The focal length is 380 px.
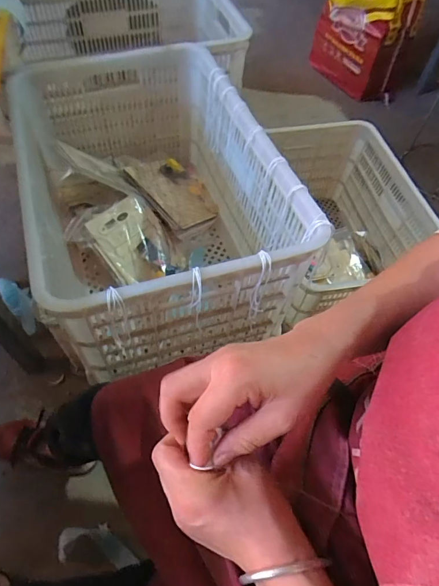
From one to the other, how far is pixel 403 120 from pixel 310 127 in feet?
2.584

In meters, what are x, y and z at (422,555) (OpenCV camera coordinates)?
(0.103, 0.135, 0.202)

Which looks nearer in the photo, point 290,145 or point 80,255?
point 80,255

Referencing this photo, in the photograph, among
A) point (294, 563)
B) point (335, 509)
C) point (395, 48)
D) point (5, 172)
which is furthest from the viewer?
point (395, 48)

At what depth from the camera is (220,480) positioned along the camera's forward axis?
0.960ft

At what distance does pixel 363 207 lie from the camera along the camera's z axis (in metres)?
1.314

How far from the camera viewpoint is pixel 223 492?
11.31 inches

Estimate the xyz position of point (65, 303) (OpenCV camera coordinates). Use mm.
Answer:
(-196, 14, 465)

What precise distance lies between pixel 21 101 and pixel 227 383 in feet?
2.577

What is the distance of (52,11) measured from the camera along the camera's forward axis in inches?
40.34

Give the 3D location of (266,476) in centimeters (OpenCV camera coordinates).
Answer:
(3.6, 14.7, 30.5)

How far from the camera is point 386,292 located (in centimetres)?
34.3

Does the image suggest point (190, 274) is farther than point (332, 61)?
No

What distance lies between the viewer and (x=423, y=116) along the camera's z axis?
1.735 meters

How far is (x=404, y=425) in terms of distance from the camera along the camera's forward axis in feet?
0.845

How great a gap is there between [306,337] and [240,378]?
2.79 inches

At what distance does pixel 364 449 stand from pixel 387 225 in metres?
1.134

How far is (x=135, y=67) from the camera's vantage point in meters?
0.841

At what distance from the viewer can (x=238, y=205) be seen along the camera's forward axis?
0.811 metres

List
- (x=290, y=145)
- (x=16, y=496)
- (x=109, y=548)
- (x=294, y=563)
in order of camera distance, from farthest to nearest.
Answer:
(x=290, y=145), (x=16, y=496), (x=109, y=548), (x=294, y=563)

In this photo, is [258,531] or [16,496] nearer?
[258,531]

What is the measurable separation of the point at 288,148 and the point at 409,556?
1.270 m

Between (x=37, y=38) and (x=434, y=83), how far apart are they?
71.03 inches
